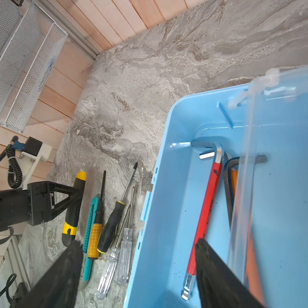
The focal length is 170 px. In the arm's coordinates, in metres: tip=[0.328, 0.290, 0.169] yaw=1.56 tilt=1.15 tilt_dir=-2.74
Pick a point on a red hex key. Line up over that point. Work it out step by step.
Red hex key: at (207, 203)
Going straight down, the gripper lands at: (222, 252)
Error right in the image ≈ -0.001 m
Error up in the image ≈ 0.049 m
Image right, in the arm's axes = (cos(yaw), sin(yaw)) = (cos(1.56), sin(1.56)) = (0.011, 1.000)
Image up, in the arm's axes = (-sin(yaw), cos(yaw)) = (-1.000, 0.011)
Move = error right * image right + error up * image up = -0.001 * (0.011, 1.000) + 0.049 * (-1.000, 0.011) = (-0.049, 0.000) m
New position = tip + move = (0.328, 0.290) + (-0.049, 0.000) = (0.279, 0.290) m
Distance to move = sqrt((-0.049)^2 + 0.000^2) = 0.049 m
Already lined up (within 0.02 m)? 0.049 >= 0.02, so no
